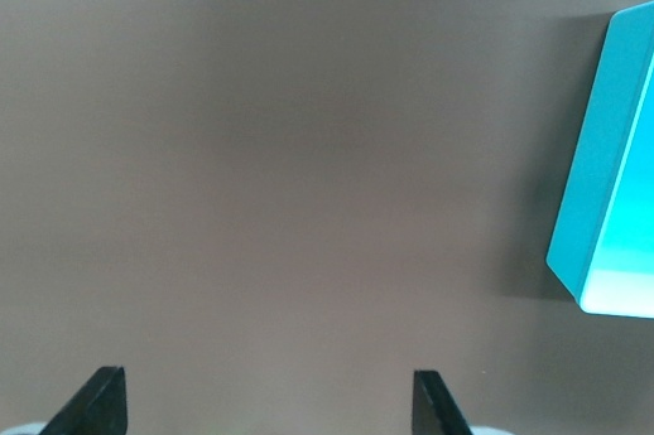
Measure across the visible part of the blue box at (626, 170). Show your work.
True span ≈ 31.7 cm
Endpoints: (626, 9), (626, 314)
Span in the image = 314 - 9 = 305 px
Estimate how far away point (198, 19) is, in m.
0.524
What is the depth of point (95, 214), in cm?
59.0
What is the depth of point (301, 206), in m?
0.586
